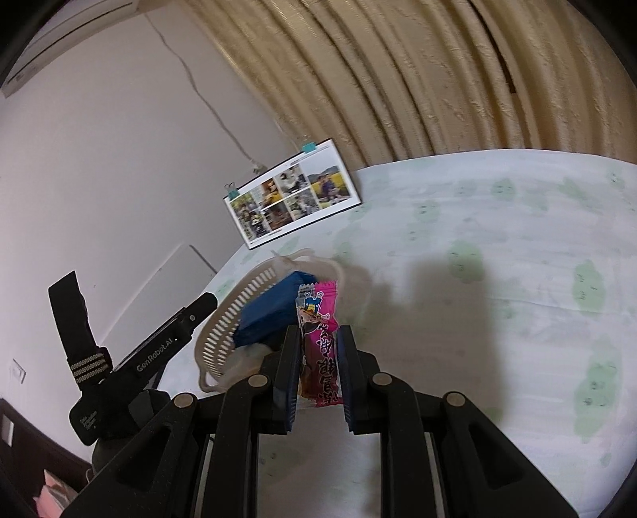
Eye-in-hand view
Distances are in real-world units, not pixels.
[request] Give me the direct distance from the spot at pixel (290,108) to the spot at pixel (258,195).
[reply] 29.0 in
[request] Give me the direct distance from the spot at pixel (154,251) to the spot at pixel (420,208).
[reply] 36.4 in
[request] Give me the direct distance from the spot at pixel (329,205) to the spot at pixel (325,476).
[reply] 17.4 in
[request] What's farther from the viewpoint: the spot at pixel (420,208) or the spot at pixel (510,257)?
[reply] the spot at pixel (420,208)
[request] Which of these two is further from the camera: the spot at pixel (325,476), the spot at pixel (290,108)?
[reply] the spot at pixel (290,108)
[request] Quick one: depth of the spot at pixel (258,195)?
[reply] 19.8 in
